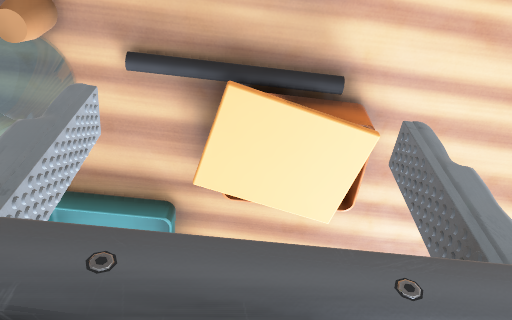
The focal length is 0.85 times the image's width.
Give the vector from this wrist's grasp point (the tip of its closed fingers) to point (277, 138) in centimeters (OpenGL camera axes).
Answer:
(1.9, 0.5, -18.4)

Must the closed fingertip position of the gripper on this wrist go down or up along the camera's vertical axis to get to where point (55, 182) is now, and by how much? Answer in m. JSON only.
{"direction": "down", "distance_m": 0.019}

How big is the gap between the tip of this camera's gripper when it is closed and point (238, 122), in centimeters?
17.8

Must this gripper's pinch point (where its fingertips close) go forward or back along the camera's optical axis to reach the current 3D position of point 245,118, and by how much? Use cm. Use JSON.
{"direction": "forward", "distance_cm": 17.5}

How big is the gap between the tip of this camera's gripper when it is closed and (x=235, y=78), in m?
0.205

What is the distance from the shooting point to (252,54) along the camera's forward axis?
365mm

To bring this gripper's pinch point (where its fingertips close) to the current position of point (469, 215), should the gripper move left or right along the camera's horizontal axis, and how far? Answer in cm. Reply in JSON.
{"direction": "right", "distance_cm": 5.8}

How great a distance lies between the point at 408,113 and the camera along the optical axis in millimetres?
394

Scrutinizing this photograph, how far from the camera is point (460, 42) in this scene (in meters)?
0.359

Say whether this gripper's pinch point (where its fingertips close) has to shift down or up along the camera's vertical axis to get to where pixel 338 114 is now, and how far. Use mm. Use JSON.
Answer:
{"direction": "up", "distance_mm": 25}

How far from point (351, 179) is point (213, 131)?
0.122 m

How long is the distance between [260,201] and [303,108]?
9.4 centimetres

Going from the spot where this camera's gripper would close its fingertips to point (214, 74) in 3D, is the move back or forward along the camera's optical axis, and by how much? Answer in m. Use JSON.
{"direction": "forward", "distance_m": 0.195}

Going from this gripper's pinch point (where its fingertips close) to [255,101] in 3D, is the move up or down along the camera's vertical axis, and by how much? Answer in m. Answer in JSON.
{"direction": "up", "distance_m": 0.032}

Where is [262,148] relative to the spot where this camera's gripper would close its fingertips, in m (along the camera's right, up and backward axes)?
(0.007, -0.003, -0.189)

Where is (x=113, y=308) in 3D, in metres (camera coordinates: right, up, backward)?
(-0.020, -0.021, -0.063)

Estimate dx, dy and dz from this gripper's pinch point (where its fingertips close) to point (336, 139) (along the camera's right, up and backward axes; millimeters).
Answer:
(66, 4, -184)

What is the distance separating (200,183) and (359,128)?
139 mm

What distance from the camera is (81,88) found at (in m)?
0.149

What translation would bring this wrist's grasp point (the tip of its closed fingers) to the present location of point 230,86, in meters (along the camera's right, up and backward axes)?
(-0.017, 0.042, -0.161)
